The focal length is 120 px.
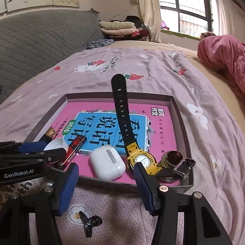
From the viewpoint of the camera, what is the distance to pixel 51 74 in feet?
1.780

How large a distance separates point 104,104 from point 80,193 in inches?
8.97

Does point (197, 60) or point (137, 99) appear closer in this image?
point (137, 99)

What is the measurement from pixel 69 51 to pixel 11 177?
115.5 centimetres

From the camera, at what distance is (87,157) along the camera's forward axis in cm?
19.7

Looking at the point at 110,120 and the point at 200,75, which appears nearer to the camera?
the point at 110,120

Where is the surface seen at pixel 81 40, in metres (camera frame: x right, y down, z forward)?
(-0.397, -0.895, 1.047)

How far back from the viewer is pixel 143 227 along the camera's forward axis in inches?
4.65

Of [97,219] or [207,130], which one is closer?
[97,219]

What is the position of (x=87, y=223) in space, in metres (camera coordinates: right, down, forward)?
(-0.042, 0.135, 0.118)

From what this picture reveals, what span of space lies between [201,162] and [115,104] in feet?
0.620

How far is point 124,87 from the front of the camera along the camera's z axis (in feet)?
0.445

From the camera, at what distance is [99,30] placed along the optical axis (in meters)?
1.351

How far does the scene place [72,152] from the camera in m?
0.193

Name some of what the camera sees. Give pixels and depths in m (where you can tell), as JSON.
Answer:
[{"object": "smooth white earbud case", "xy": [107, 164], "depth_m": 0.163}, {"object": "yellow watch", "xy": [141, 160]}]

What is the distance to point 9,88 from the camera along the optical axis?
0.454m

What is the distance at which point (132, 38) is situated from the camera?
4.876 ft

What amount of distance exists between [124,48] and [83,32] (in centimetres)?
66.9
